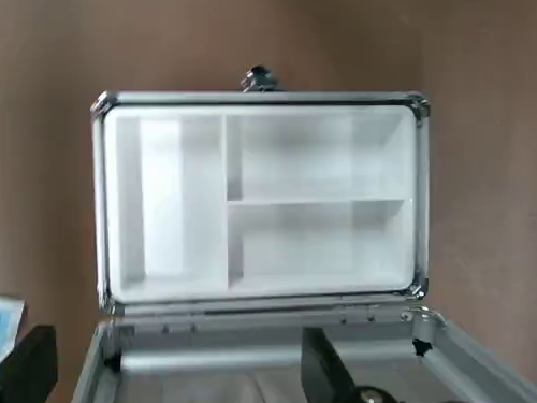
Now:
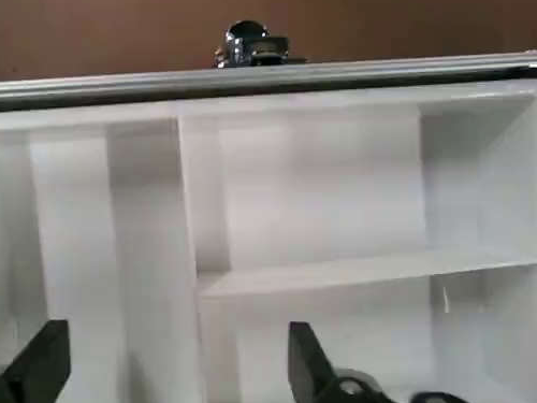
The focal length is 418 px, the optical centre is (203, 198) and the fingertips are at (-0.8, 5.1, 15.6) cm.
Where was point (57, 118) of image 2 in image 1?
[160, 111]
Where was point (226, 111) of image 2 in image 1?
[246, 113]
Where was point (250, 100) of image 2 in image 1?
[258, 108]
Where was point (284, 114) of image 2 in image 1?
[276, 116]
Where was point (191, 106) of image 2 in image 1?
[228, 110]
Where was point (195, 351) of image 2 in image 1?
[223, 237]
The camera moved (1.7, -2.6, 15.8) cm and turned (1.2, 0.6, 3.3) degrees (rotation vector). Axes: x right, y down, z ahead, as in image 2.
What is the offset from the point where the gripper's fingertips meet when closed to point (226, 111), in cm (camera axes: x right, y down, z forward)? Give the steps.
Same point in image 1: (246, 113)
Lens distortion: small, but the point shifts too little to triangulate reliably
Depth by eye: about 15.3 cm
Right of the camera = (x - centre x) * depth / focal length = (226 - 203) * 15.3 / 418 = 0.8 cm
Down from the camera = (y - centre y) * depth / focal length = (111 - 198) * 15.3 / 418 = -3.2 cm
Offset = (right, down, depth) - fingertips = (0.8, -3.2, 15.3) - (-0.8, 5.1, 15.6) = (1.6, -8.3, -0.3) cm
Is that point where the fingertips would close? no
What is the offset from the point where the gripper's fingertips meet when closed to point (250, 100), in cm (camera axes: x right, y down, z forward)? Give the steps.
Same point in image 1: (258, 108)
Lens distortion: small, but the point shifts too little to triangulate reliably
Depth by eye: about 15.4 cm
Right of the camera = (x - centre x) * depth / focal length = (250 - 203) * 15.4 / 418 = 1.7 cm
Down from the camera = (y - centre y) * depth / focal length = (100 - 198) * 15.4 / 418 = -3.6 cm
Offset = (right, down, depth) - fingertips = (1.7, -3.6, 15.4) - (-0.8, 5.1, 15.6) = (2.5, -8.7, -0.2) cm
Is that point where the fingertips would close? no
